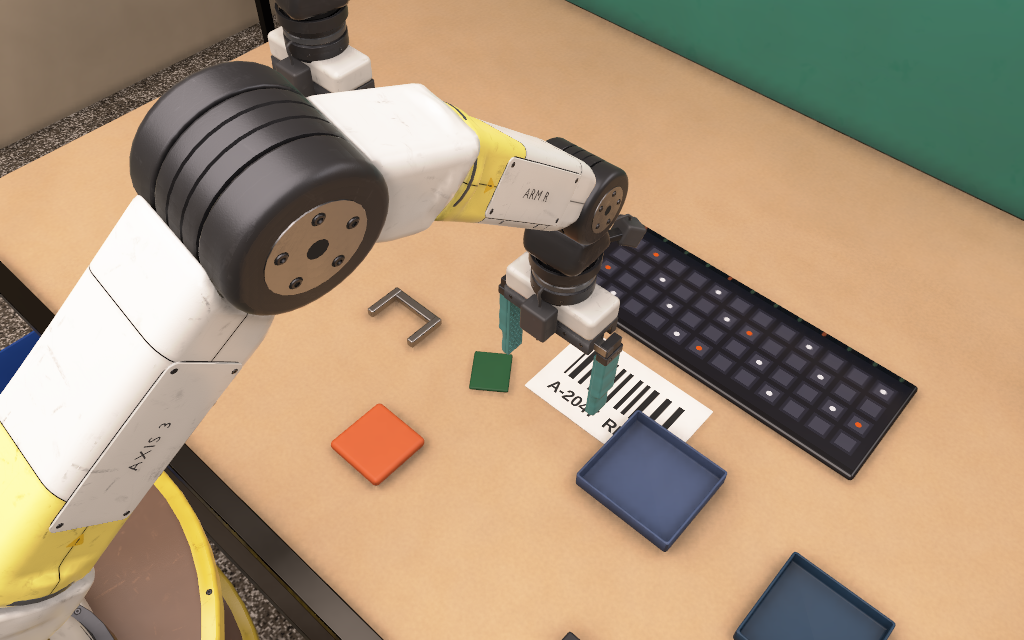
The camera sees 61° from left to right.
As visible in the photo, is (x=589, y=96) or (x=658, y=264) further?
(x=589, y=96)

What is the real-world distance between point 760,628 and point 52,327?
0.743 meters

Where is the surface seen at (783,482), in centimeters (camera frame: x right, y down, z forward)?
(31.9, 19.1, 102.2)

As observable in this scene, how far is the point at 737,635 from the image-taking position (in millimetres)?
890

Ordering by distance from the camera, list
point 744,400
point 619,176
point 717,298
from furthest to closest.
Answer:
point 717,298 → point 744,400 → point 619,176

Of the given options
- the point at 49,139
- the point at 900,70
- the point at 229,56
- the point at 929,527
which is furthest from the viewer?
the point at 229,56

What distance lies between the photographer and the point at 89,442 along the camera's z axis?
454 millimetres

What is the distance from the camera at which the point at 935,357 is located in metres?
1.146

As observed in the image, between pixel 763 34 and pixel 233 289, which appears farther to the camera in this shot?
pixel 763 34

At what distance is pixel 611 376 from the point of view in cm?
89.0

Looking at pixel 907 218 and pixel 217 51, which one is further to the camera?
pixel 217 51

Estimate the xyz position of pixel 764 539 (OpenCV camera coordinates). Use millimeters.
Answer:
(283, 246, 975)

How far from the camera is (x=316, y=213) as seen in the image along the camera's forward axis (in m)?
0.425

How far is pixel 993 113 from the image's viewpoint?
49.50 inches

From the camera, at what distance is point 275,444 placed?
1041mm

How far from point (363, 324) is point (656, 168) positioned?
21.21 inches

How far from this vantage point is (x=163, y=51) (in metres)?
2.803

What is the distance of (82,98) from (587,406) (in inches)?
93.44

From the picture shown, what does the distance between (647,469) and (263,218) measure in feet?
2.344

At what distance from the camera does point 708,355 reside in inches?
44.41

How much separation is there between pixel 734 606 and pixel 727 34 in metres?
0.981

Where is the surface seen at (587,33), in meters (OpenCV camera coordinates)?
(0.141, -0.534, 1.620)

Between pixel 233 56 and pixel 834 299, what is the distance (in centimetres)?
233.3
